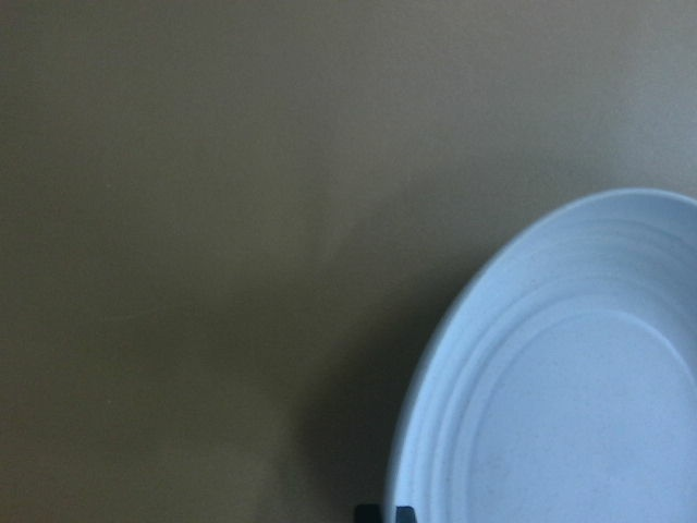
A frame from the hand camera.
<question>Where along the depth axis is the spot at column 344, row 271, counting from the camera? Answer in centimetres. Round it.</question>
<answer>19 centimetres</answer>
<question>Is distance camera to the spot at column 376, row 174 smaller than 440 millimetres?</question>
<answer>Yes</answer>
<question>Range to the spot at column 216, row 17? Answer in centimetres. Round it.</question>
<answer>18 centimetres</answer>
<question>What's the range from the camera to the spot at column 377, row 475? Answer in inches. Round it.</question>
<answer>7 inches</answer>
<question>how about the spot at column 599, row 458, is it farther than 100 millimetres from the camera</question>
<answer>Yes</answer>
